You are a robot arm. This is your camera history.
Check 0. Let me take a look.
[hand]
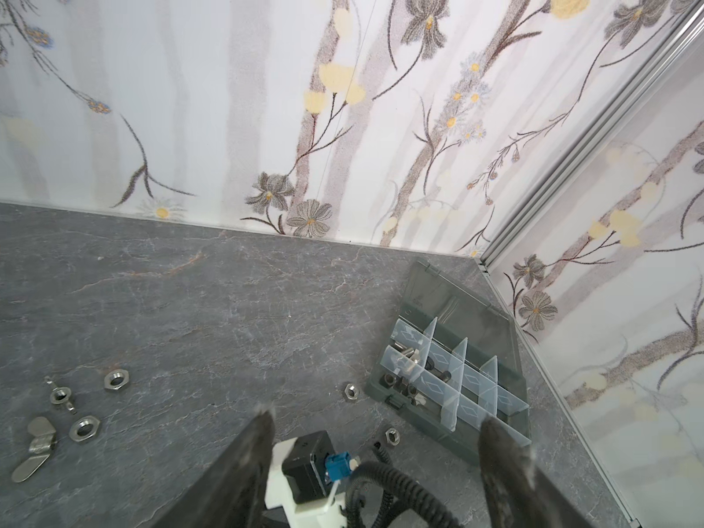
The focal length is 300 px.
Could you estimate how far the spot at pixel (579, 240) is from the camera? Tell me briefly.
About 70.1 cm from the camera.
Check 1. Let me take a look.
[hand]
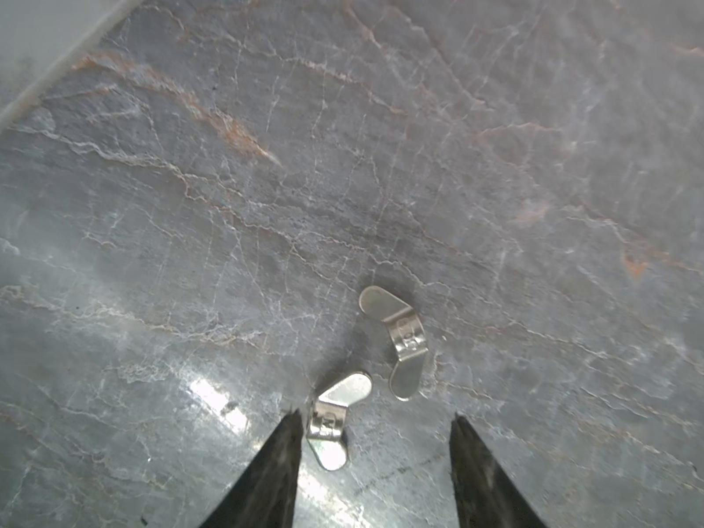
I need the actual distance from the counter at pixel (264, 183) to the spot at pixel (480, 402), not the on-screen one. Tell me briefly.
Approximately 16.3 cm.
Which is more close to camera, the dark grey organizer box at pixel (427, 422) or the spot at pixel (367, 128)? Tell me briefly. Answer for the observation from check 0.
The dark grey organizer box at pixel (427, 422).
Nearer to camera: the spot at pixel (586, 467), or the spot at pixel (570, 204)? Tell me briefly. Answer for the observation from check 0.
Closer: the spot at pixel (586, 467)
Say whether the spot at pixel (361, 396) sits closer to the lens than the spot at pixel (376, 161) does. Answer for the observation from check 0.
Yes
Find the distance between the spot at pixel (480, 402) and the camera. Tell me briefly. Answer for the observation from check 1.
Approximately 16.4 cm.
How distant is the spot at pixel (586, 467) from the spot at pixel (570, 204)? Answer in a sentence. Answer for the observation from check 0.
I get 56.4 cm.
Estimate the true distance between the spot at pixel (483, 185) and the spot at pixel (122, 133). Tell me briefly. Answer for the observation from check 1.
Around 18.3 cm, point to point.
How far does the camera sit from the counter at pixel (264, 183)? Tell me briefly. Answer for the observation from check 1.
15.2 cm or so.
